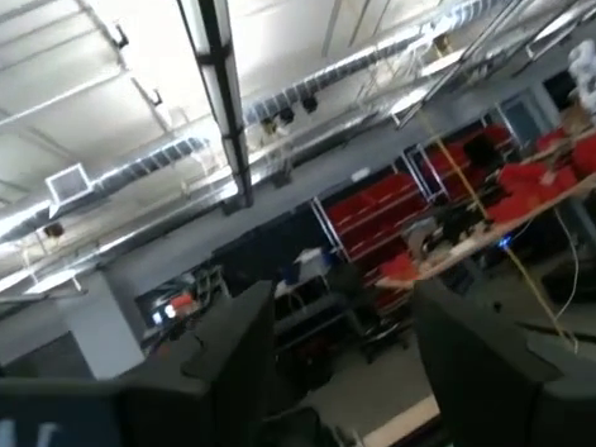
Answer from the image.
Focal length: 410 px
(1) Identify whichever of pixel column 251, row 34 and pixel column 162, row 256 lies farther from the camera.
Solution: pixel column 162, row 256
(2) Quick one: pixel column 218, row 110 nearer the lens than pixel column 401, row 120?
Solution: yes
(3) Need depth of pixel column 39, row 223 from the camera. Use feet. Just the number.
Solution: 11.7
(4) Could you estimate how far pixel column 258, row 63 is from the camera, in feet? Just the number.
Solution: 11.3
(5) What is the Euclidean distance between pixel column 218, row 110 and pixel column 162, row 256, in feet? Just the number.
Solution: 7.7
(6) At what distance from the camera does pixel column 68, row 321 appear, in feet? Just the number.
Solution: 14.1
